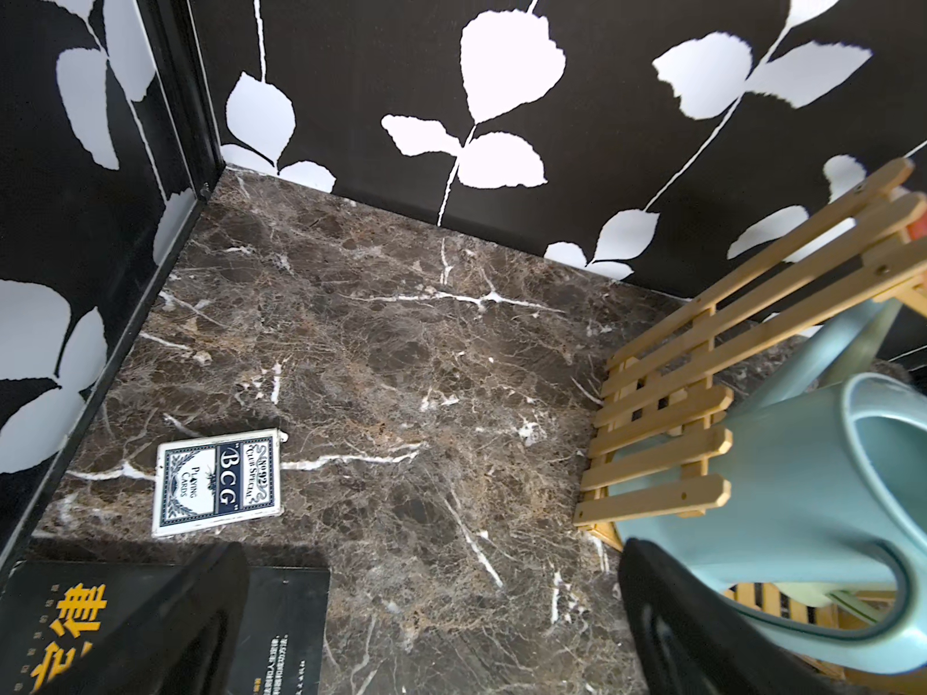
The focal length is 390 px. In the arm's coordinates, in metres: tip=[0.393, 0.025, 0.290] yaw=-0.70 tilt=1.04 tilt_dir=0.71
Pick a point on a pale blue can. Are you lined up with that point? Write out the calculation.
Pale blue can: pixel (787, 482)
Where the gripper would land if lowered vertically: (344, 581)
Offset right in the picture ~ 0.260 m
Offset up in the picture ~ 0.047 m
Picture right, in the arm's axes = (cos(yaw), sin(yaw)) = (cos(-0.70), sin(-0.70)) = (0.765, -0.644)
Picture up, in the arm's axes = (-sin(yaw), cos(yaw)) = (0.644, 0.765)
Move = offset right * picture right + offset up * picture up = 0.260 * (0.765, -0.644) + 0.047 * (0.644, 0.765) = (0.229, -0.131) m
Goal = tip + move = (0.393, 0.025) + (0.229, -0.131) = (0.622, -0.106) m
Length of the move = sqrt(0.229**2 + (-0.131)**2) = 0.264 m
Lined up (within 0.02 m)? 0.264 >= 0.02, so no
